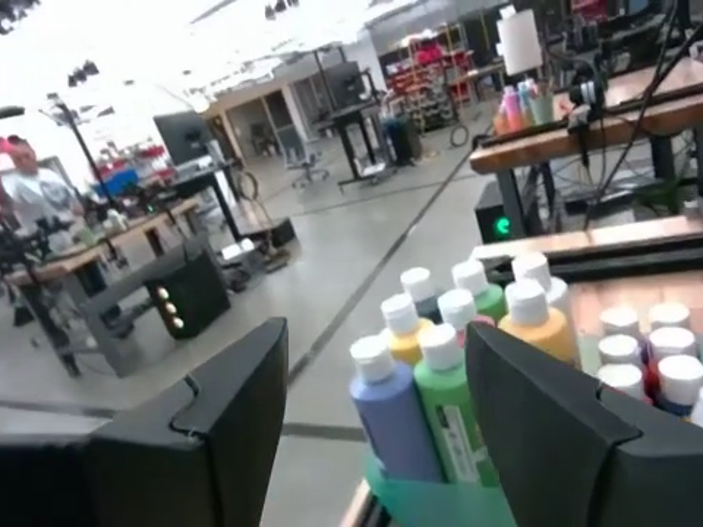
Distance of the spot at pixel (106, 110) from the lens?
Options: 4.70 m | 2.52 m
4.70 m
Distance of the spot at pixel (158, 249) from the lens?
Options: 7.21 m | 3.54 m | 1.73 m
3.54 m
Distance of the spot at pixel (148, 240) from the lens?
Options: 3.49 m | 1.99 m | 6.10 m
3.49 m
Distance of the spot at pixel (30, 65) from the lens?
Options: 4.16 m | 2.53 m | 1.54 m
4.16 m
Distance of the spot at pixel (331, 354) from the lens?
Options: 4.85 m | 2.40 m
2.40 m
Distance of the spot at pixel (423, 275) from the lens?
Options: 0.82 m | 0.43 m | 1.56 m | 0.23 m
0.43 m
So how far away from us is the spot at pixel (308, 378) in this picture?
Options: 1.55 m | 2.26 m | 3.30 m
2.26 m
